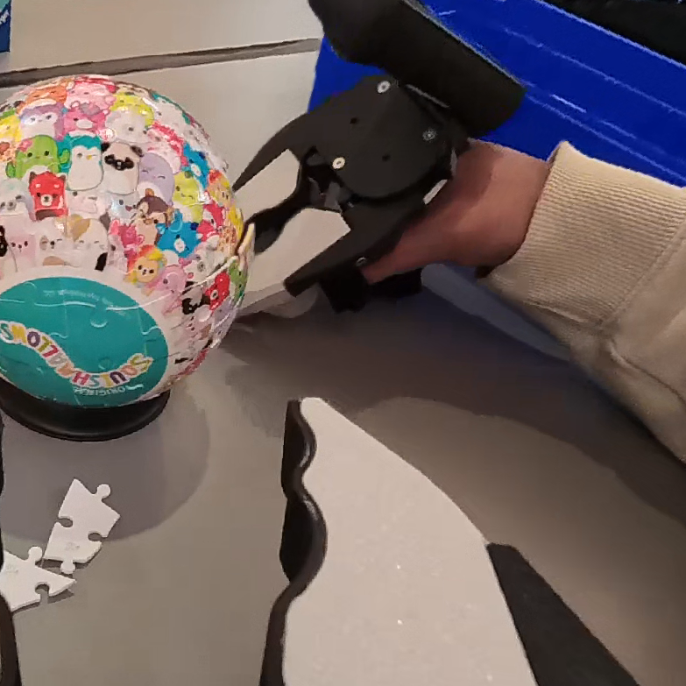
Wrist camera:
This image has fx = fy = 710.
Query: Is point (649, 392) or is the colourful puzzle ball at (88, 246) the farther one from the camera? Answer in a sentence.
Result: Point (649, 392) is further.
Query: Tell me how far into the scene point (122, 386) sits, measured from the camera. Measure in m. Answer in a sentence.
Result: I'd estimate 0.257 metres.
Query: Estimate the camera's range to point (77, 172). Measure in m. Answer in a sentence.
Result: I'd estimate 0.229 metres.
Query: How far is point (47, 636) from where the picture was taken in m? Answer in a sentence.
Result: It's 0.222 metres away.
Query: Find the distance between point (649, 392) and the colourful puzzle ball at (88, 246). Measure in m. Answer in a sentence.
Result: I'd say 0.311 metres.
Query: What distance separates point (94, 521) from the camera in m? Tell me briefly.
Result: Roughly 0.264 metres from the viewpoint.
